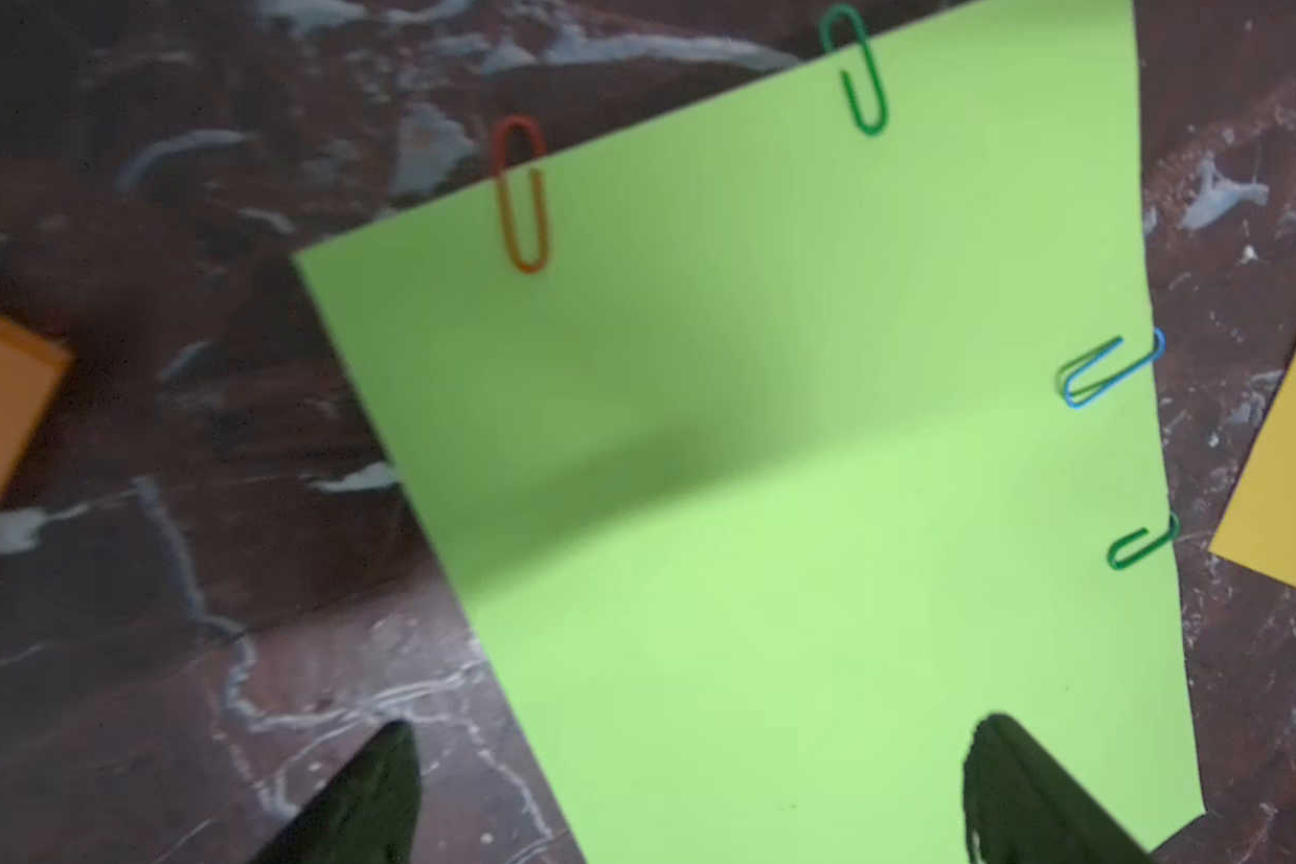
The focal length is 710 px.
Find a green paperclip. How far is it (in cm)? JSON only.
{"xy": [840, 13], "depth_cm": 12.3}
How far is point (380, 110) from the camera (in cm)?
10.5
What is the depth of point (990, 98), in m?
0.14
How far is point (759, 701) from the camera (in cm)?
14.4
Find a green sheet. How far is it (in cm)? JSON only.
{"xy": [771, 500], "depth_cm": 13.7}
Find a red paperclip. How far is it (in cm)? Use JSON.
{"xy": [513, 121], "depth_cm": 11.1}
